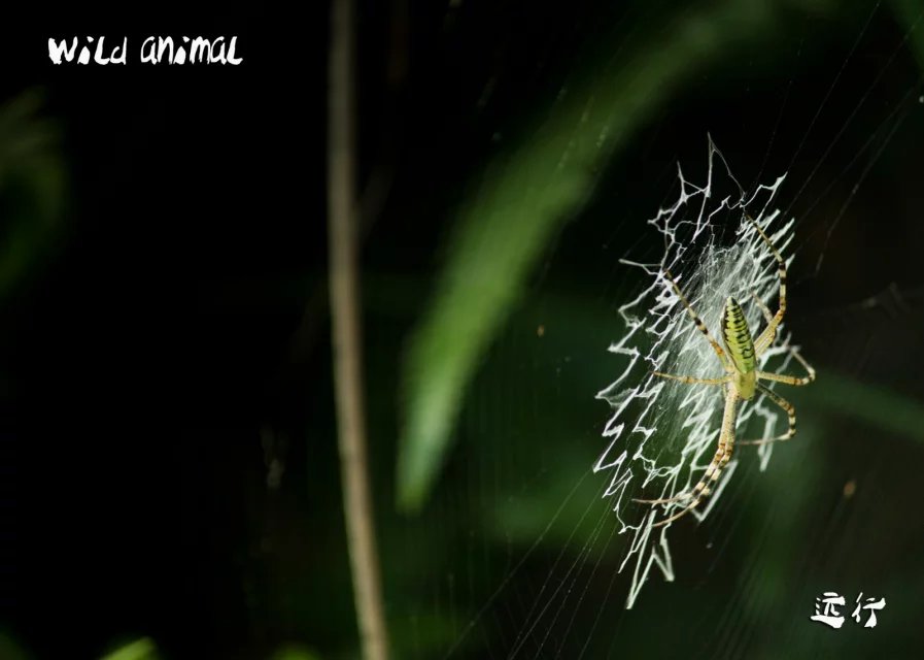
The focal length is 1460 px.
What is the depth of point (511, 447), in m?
0.165
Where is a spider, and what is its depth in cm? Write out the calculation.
Location: (738, 377)
Edge pixels: (679, 517), (768, 238)
Size in pixels = √((768 − 679)² + (517 − 238)²) = 293 px
Real size ≈ 3.2 cm
Depth = focal length × real size / size in pixels = 1460 × 3.2 / 293 = 15.9 cm
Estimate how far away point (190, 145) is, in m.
0.171
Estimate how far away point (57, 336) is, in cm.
16.9
